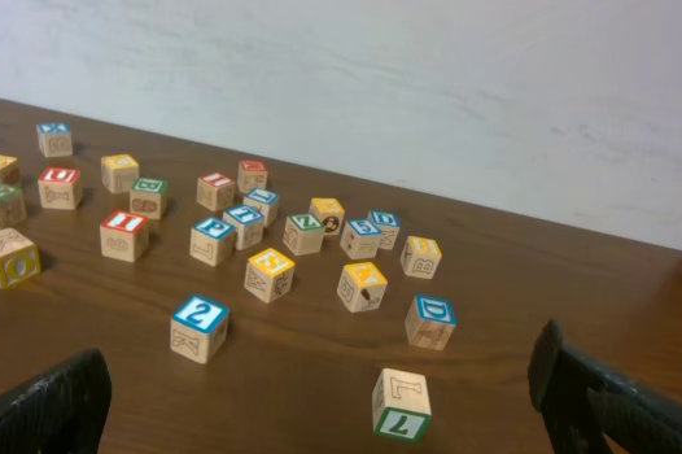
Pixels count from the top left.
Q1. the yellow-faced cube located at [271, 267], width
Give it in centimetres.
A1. Approximately 4.5cm

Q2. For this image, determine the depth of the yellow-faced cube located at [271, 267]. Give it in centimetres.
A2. Approximately 34.9cm

